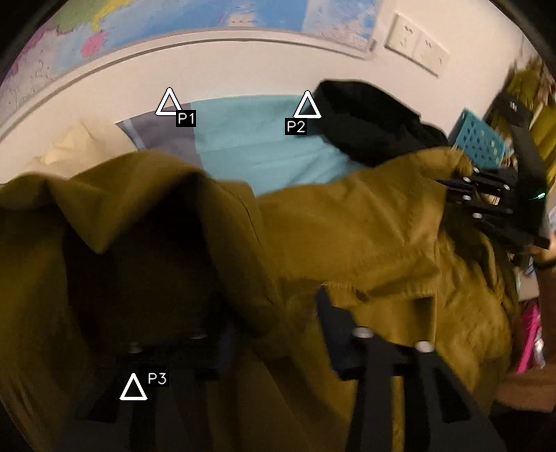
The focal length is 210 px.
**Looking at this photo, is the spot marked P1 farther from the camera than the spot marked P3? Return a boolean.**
True

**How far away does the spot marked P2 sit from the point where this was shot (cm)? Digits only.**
30.3

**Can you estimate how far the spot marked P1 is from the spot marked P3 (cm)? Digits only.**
30.8

